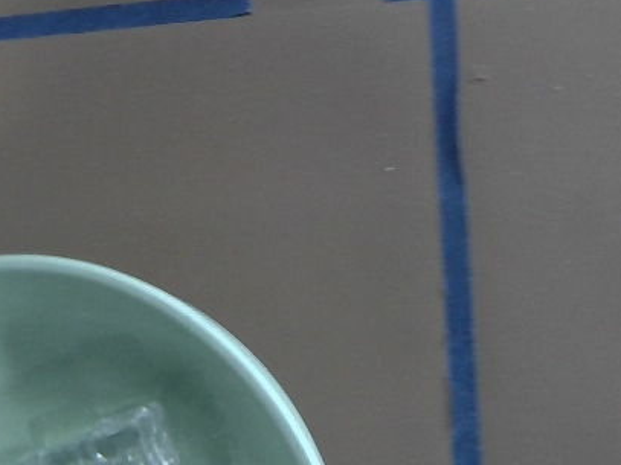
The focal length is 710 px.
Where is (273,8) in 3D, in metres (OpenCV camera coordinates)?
(-0.014, -0.087, 0.267)

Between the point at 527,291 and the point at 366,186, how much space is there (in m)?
0.07

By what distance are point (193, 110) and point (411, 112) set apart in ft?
0.27

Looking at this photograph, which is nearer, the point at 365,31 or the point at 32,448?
the point at 32,448

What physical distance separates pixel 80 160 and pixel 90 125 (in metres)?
0.01

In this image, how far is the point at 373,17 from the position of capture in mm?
264

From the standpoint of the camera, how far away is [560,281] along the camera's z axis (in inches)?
10.13

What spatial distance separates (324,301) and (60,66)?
0.457 ft

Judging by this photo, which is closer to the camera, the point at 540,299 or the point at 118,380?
the point at 118,380

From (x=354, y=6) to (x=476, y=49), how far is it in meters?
0.05

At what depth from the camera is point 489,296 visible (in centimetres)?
25.9

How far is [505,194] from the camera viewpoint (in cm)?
25.9

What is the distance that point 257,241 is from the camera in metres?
0.27

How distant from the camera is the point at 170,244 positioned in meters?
0.27

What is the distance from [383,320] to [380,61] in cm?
9.7

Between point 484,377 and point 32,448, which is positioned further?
point 484,377

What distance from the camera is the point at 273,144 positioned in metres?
0.27

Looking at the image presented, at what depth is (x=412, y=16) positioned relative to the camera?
26.3cm

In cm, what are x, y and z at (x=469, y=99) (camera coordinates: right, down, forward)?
(5.9, -4.9, 26.0)

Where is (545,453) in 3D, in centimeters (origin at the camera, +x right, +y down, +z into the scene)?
(8.2, 7.7, 25.7)

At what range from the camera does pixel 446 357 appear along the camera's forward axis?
0.26m
